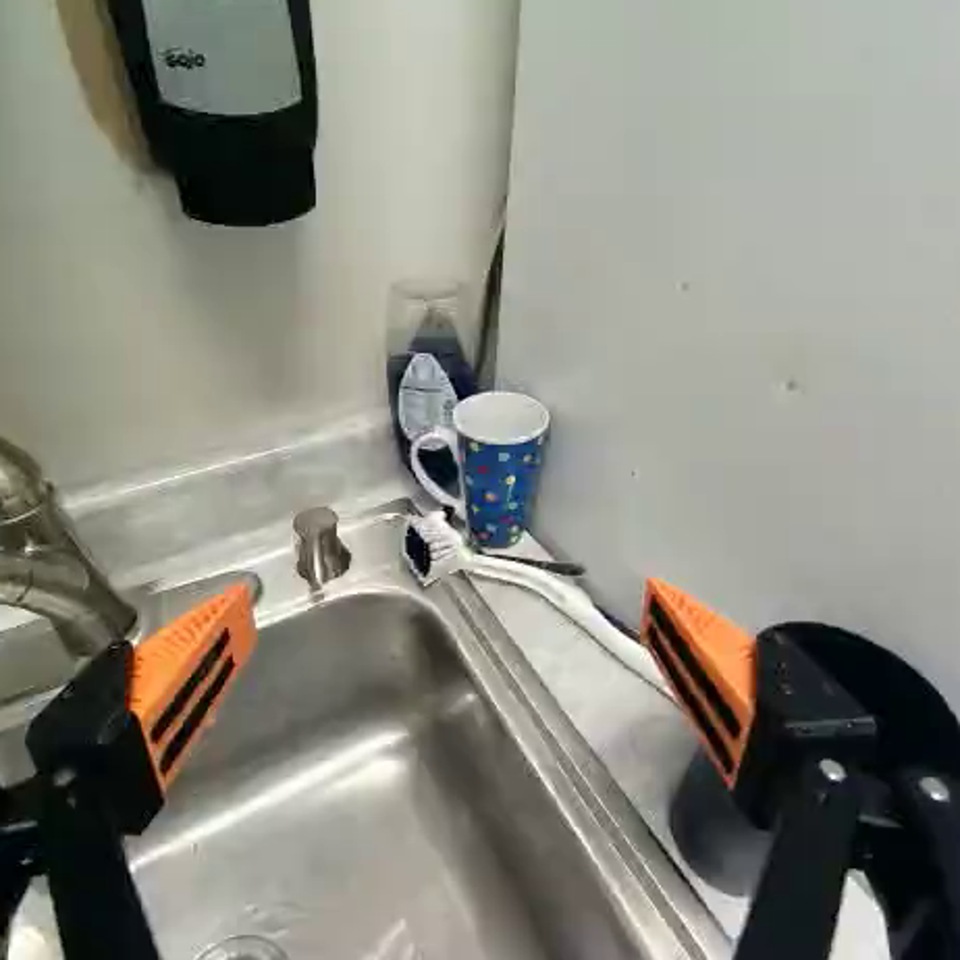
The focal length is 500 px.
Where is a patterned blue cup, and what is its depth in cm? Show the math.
Position in the image: (499, 481)
Endpoints: (453, 415), (531, 496)
Apparent span = √((531 - 453)² + (496 - 415)²) = 112 px
Actual span ≈ 10.6 cm
Depth = focal length · actual span / apparent span = 500 · 10.6 / 112 = 47.3 cm
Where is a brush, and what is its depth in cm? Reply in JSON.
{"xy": [562, 591], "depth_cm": 43.8}
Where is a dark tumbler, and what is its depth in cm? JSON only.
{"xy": [720, 825], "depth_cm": 26.0}
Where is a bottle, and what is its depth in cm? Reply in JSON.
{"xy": [431, 389], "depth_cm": 47.0}
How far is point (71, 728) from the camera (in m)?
0.104
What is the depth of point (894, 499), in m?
0.226
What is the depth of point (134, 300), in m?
0.390
